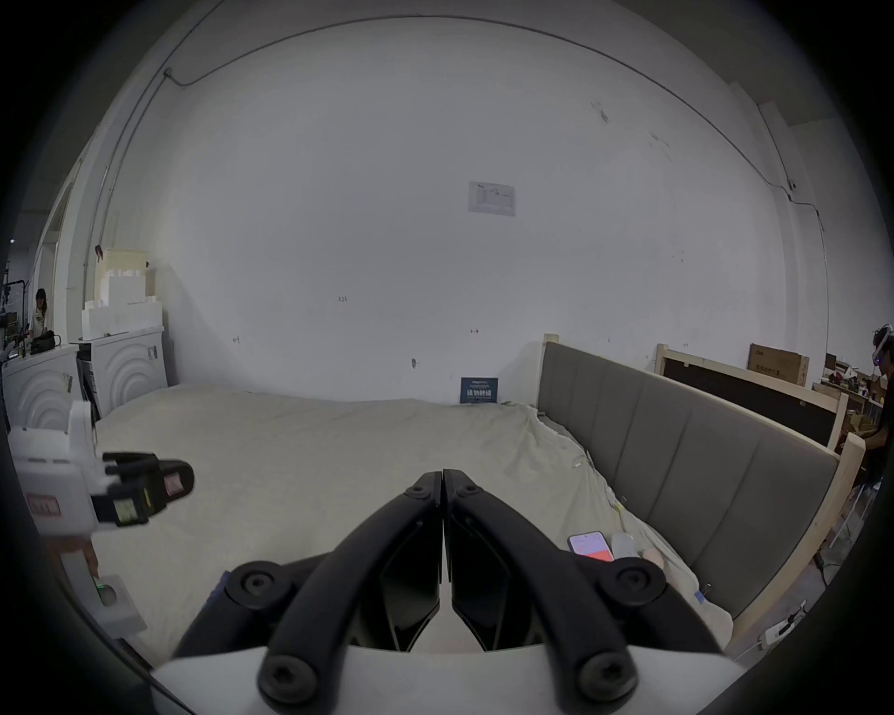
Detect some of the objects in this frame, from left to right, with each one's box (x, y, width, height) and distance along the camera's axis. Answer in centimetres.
1. dark blue sign: [460, 377, 38, 27]; 123.9 cm
2. smartphone: [568, 531, 46, 31]; 37.8 cm

